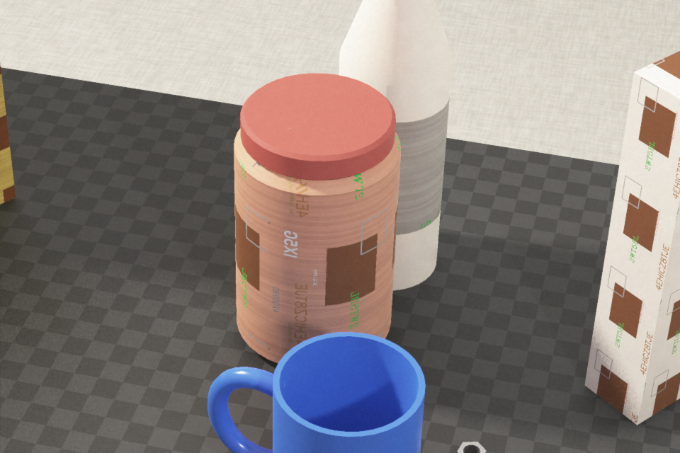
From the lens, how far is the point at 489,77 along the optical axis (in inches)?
109.73

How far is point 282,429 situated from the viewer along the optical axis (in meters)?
0.753

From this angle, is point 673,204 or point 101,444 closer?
point 673,204

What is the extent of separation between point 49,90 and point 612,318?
438mm

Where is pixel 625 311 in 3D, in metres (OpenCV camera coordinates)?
(0.143, 0.043, 0.838)

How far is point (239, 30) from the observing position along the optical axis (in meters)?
2.887

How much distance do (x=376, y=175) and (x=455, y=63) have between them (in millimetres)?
2019

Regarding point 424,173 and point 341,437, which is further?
point 424,173

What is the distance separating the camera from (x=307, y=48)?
2845mm

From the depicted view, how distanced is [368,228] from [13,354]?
0.210 meters

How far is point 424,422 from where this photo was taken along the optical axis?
2.832 ft

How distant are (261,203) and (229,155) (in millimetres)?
223

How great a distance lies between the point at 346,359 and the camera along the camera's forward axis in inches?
31.23

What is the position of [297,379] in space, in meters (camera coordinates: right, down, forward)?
(-0.020, 0.072, 0.787)

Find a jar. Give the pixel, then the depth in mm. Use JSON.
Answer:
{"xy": [314, 211], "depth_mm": 820}

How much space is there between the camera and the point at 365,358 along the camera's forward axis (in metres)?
0.792

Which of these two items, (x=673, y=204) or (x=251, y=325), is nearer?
(x=673, y=204)

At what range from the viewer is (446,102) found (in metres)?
0.891
